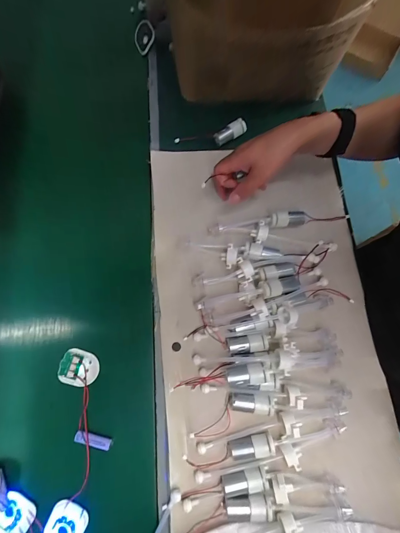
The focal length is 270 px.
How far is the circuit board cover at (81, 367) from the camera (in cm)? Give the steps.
Edge pixels: (57, 370), (100, 370)
True size ≈ 6.3 cm
Size in pixels = 100 − 57 = 43 px
Distance from the camera = focal length × true size ÷ size in pixels = 270 × 6.3 ÷ 43 = 39.6 cm
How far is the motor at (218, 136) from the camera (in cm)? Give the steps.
Edge pixels: (174, 143), (245, 121)
True size ≈ 13.2 cm
Size in pixels = √((245 − 174)² + (143 − 121)²) = 74 px
Distance from the camera = focal length × true size ÷ size in pixels = 270 × 13.2 ÷ 74 = 48.2 cm
